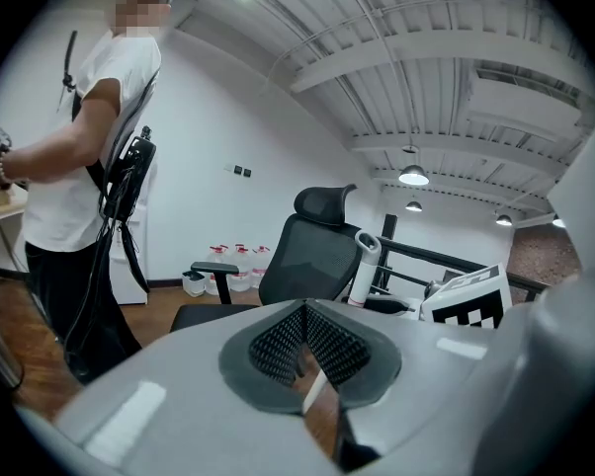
Q: Give me the range from the camera to the spot at pixel (297,251).
A: Around 2.0 feet.
Q: What distance is the handle at (363,266) from the camera at?
A: Around 0.6 feet.
